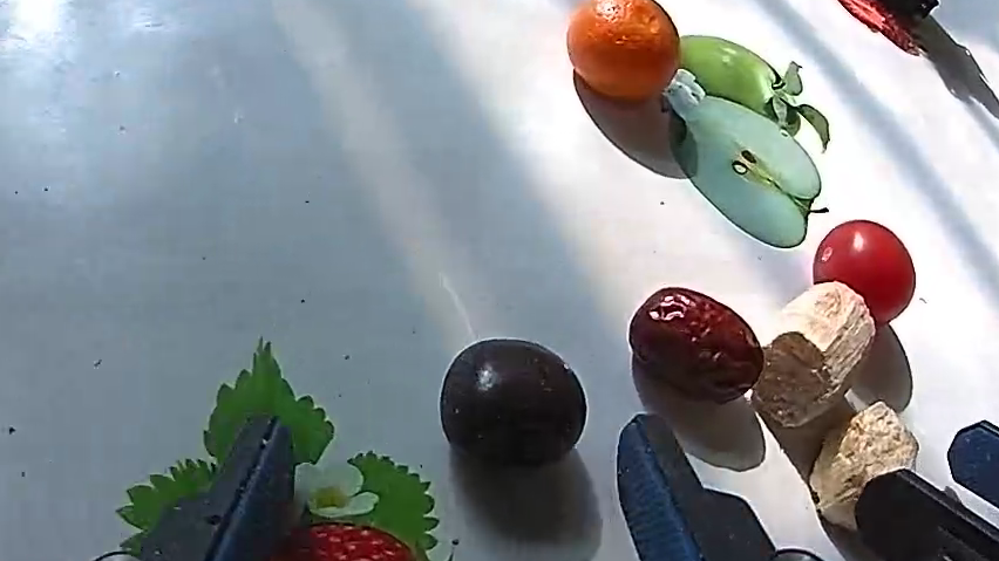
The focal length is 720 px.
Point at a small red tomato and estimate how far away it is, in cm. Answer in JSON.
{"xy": [865, 266], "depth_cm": 16.9}
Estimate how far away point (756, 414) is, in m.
0.163
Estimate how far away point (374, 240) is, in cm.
16.1
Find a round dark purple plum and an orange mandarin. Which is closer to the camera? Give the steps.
Round dark purple plum: pixel (514, 401), depth ≈ 12.7 cm
Orange mandarin: pixel (622, 43), depth ≈ 19.1 cm
Comparison: 12.7 < 19.1
Closer to the camera: round dark purple plum
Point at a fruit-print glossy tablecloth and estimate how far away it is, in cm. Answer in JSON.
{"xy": [133, 178], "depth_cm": 15.2}
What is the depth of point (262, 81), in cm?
17.8
